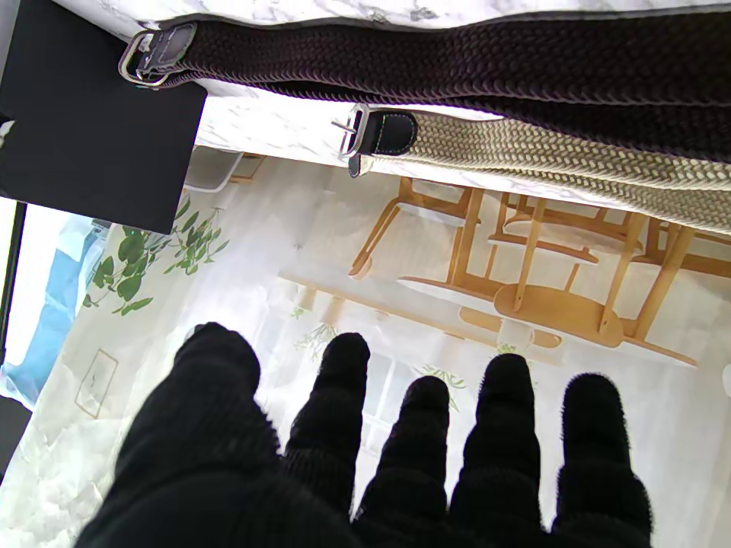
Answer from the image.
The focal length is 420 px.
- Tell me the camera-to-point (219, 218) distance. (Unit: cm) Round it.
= 88
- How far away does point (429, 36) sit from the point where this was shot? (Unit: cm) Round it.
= 20
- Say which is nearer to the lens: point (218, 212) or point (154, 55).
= point (154, 55)
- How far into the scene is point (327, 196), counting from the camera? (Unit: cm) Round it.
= 77
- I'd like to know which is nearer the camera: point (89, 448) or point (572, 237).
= point (572, 237)
